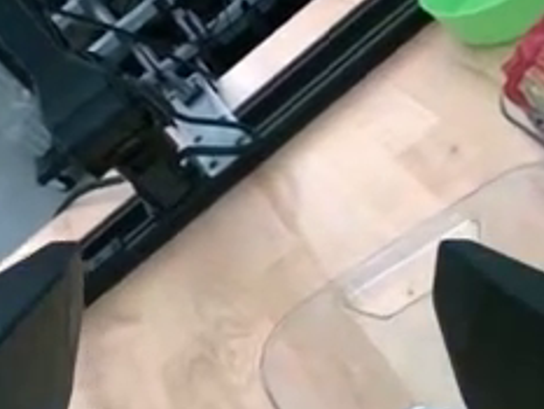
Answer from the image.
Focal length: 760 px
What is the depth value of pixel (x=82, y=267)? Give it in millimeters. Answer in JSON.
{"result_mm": 678}
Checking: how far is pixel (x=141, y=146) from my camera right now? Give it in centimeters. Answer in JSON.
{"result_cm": 63.6}
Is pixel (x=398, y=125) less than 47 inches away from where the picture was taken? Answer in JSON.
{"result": true}
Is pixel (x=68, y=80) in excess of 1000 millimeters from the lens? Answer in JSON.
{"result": false}
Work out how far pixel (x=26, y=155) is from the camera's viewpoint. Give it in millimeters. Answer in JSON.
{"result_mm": 3103}
